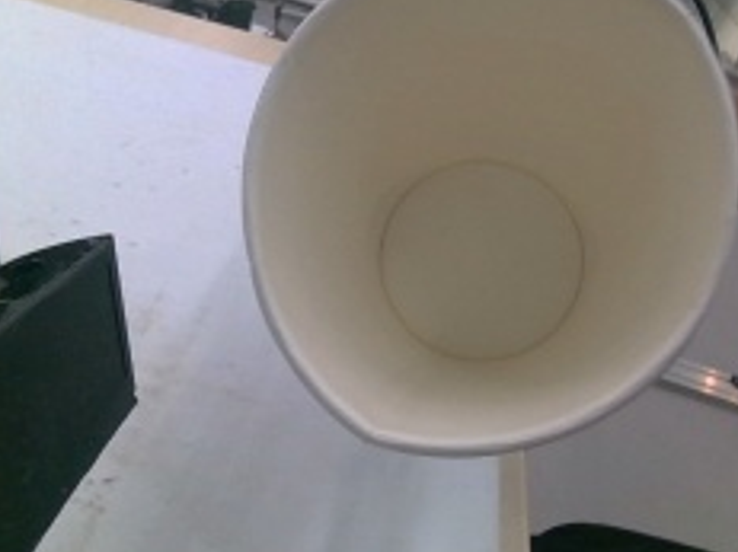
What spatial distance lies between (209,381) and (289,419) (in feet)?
0.124

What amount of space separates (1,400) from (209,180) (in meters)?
0.360

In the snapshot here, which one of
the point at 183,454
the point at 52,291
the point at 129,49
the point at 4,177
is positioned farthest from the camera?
the point at 129,49

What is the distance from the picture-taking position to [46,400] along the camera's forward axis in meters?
0.077

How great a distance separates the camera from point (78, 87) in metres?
0.470

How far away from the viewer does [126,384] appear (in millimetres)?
96

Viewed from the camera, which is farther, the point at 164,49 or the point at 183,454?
the point at 164,49

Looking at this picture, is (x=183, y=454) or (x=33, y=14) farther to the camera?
(x=33, y=14)

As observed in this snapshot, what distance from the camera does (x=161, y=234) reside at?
1.197ft

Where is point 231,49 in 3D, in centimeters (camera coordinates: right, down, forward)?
(-11.7, -19.5, 59.3)

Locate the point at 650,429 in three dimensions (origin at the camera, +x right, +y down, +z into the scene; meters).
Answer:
(0.478, 0.260, 1.166)

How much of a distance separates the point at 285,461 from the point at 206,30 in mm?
467

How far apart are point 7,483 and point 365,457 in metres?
0.219

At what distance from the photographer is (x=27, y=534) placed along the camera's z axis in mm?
74

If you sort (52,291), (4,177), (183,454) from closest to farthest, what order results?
(52,291), (183,454), (4,177)

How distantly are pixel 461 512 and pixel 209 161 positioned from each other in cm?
26.7

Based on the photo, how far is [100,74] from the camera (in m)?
0.493

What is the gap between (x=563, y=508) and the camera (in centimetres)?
100.3

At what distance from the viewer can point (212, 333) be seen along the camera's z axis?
316 mm

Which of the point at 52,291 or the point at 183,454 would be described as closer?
the point at 52,291

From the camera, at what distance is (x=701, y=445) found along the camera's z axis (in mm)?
1157

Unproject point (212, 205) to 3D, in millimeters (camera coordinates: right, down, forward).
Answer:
(-88, -40, 396)

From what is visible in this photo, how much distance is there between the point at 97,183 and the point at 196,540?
0.225 m
